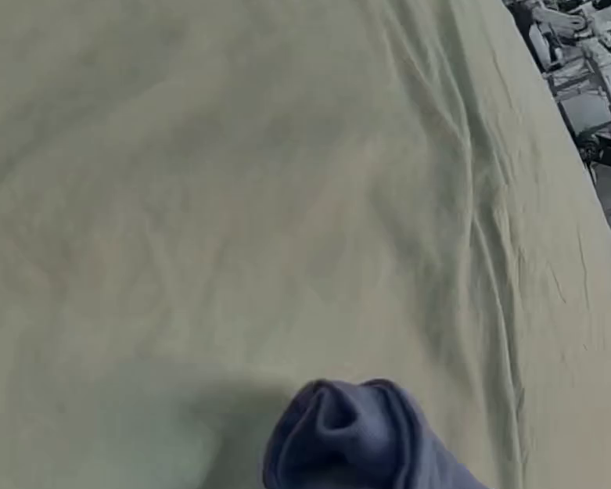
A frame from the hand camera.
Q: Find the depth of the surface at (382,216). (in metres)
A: About 0.169 metres
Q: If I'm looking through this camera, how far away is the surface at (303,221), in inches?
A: About 5.4 inches
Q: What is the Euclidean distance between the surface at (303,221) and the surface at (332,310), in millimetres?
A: About 28 millimetres
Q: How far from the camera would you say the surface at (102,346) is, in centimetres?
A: About 8.2 centimetres
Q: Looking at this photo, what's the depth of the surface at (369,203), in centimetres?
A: About 16.7 centimetres
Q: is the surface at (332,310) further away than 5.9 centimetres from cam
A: Yes
